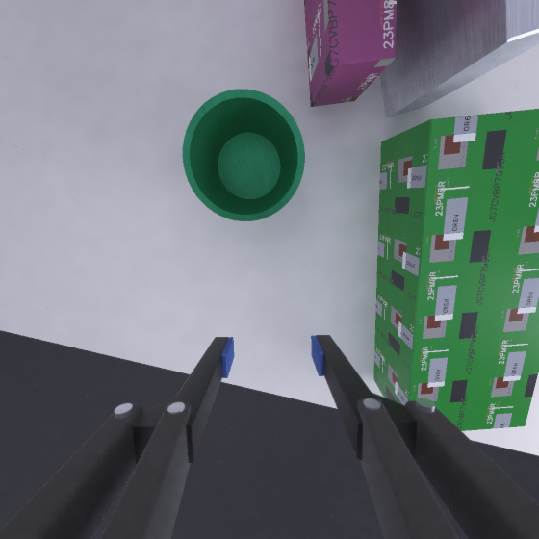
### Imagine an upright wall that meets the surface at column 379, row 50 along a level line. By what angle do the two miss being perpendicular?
0 degrees

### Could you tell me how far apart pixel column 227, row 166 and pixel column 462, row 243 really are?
7.0 inches

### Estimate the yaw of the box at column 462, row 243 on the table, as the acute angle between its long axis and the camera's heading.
4 degrees

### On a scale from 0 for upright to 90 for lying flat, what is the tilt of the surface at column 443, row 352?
90 degrees

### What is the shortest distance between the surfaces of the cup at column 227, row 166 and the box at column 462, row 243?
2.8 inches

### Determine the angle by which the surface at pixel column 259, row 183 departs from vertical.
90 degrees

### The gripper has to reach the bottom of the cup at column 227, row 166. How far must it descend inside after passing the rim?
1.9 inches

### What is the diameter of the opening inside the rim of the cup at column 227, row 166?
2.7 inches

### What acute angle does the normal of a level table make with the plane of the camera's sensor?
73 degrees

